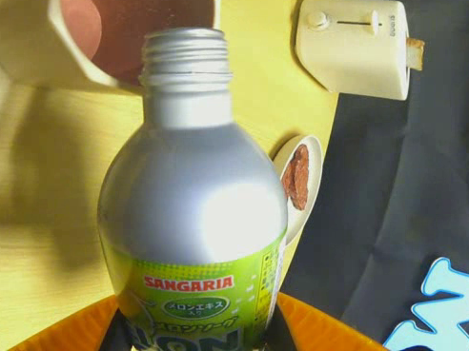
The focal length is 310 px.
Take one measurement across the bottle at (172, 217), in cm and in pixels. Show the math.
Real span ≈ 5.9 cm
Edges: (98, 217), (288, 217)
Span in pixels = 288 − 98 = 190 px
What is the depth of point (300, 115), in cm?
50.6
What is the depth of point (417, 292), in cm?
52.9
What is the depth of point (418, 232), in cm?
55.4
